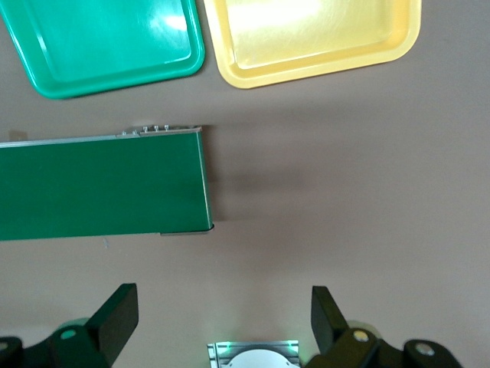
**Question:** Which way to the yellow tray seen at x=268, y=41 from the tool tip, left or right?
Options: left | right
**Answer:** right

**Question:** how far in front of the tool tip is the yellow tray, along the approach
Options: 27.3 centimetres | 51.4 centimetres | 14.5 centimetres | 7.7 centimetres
**Answer:** 27.3 centimetres

**Question:** Point the gripper at the yellow tray: going by the camera picture, up or down?
Options: down | up
**Answer:** up

